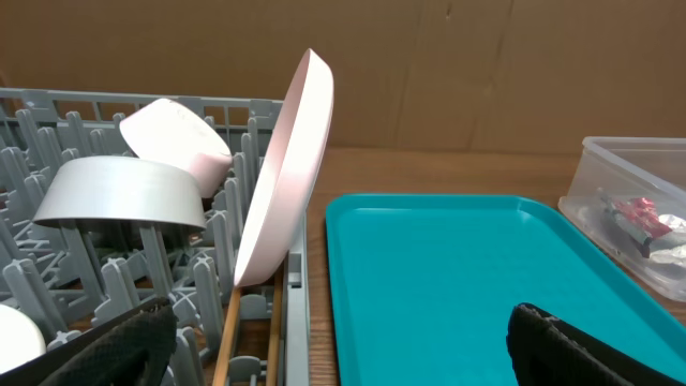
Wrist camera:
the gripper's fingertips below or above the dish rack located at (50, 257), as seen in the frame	below
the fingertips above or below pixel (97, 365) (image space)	above
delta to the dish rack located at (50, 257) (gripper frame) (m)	left 0.26 / down 0.12 / forward 0.18
